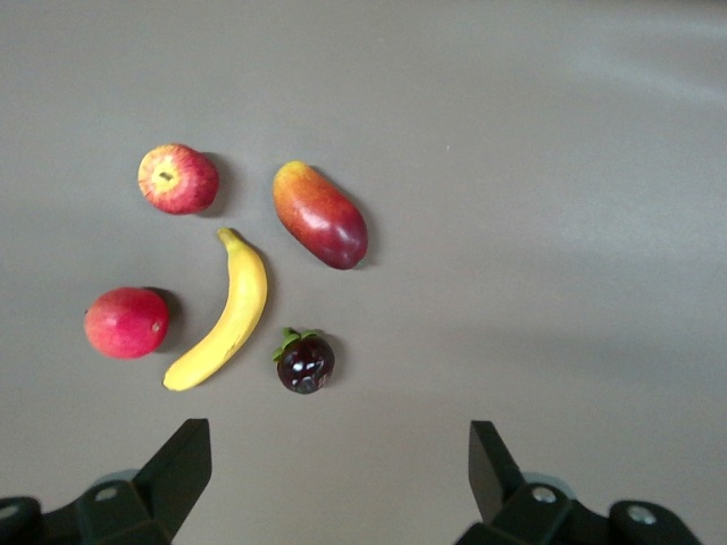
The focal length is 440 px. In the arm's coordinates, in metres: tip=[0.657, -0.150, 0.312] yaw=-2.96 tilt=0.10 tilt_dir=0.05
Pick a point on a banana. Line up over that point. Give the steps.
Banana: pixel (241, 315)
Going straight down, the gripper lands at: (386, 312)
Error right in the image: about -0.148 m
Error up in the image: about 0.003 m
Image right, in the arm's axes = (cos(yaw), sin(yaw)) = (cos(-2.96), sin(-2.96)) = (-0.984, -0.181)
Image up, in the arm's axes = (-sin(yaw), cos(yaw)) = (0.181, -0.984)
Move = error right * image right + error up * image up = -0.148 * (-0.984, -0.181) + 0.003 * (0.181, -0.984) = (0.146, 0.024) m
Target = tip + move = (0.657, -0.150) + (0.146, 0.024) = (0.803, -0.126) m
Length of the move = sqrt(0.146^2 + 0.024^2) = 0.148 m
Lined up to begin with (within 0.02 m)? 0.148 >= 0.02, so no
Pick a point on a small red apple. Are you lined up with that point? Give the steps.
Small red apple: pixel (177, 178)
Going straight down, the gripper lands at: (386, 312)
Error right in the image: about -0.195 m
Error up in the image: about 0.140 m
Image right, in the arm's axes = (cos(yaw), sin(yaw)) = (cos(-2.96), sin(-2.96)) = (-0.984, -0.181)
Image up, in the arm's axes = (-sin(yaw), cos(yaw)) = (0.181, -0.984)
Move = error right * image right + error up * image up = -0.195 * (-0.984, -0.181) + 0.140 * (0.181, -0.984) = (0.217, -0.102) m
Target = tip + move = (0.657, -0.150) + (0.217, -0.102) = (0.874, -0.252) m
Length of the move = sqrt(0.217^2 + (-0.102)^2) = 0.240 m
Lined up (within 0.02 m)? 0.240 >= 0.02, so no
